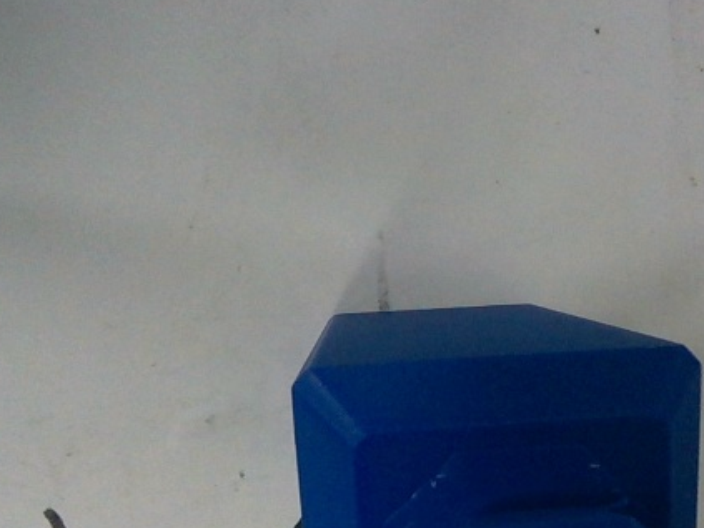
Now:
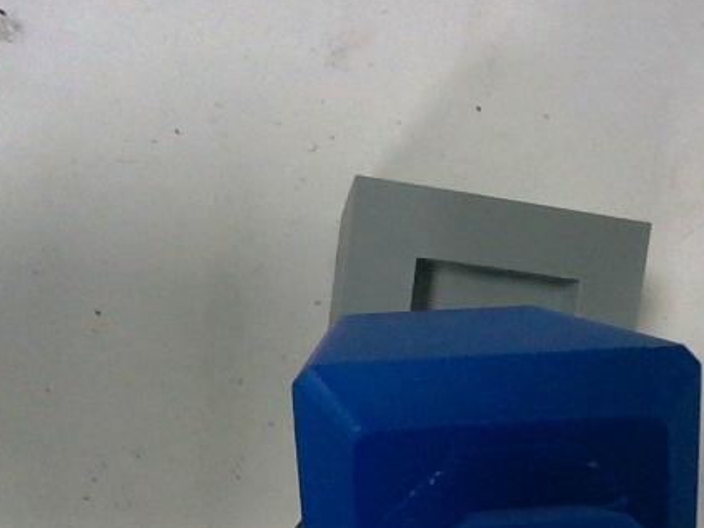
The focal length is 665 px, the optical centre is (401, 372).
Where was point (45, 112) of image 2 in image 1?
out of view
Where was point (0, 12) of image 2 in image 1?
out of view
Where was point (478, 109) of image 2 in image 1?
out of view
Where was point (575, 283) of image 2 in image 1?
out of view
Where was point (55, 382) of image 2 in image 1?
out of view
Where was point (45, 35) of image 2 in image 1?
out of view
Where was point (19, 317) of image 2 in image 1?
out of view
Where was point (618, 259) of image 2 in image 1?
out of view
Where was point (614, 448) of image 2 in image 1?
on the gripper
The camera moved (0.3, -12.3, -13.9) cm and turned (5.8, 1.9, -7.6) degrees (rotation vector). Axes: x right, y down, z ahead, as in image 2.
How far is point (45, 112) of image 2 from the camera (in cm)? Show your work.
Same point in image 1: out of view, so can't triangulate
Depth ≈ 23.8 cm
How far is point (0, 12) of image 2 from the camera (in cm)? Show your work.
Same point in image 1: out of view, so can't triangulate
Depth ≈ 23.4 cm
